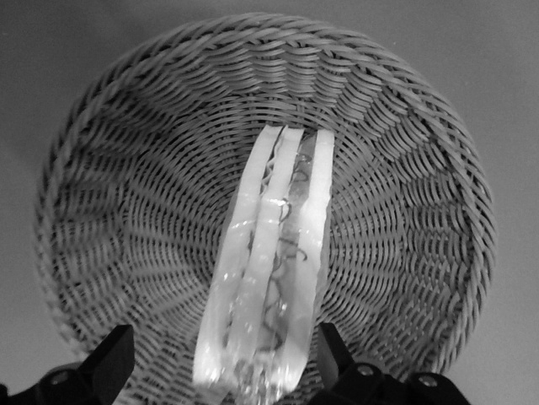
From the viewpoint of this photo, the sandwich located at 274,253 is 16.9 cm away.
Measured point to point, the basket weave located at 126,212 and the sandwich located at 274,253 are 12.7 cm apart.
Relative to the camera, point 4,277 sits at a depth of 26.7 cm.
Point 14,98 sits 23.9 cm from the camera.
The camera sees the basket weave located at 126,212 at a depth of 23.5 cm.
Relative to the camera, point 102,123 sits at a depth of 19.3 cm.
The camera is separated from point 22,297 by 27.0 cm.
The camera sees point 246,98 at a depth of 21.9 cm.
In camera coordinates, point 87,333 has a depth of 22.4 cm.
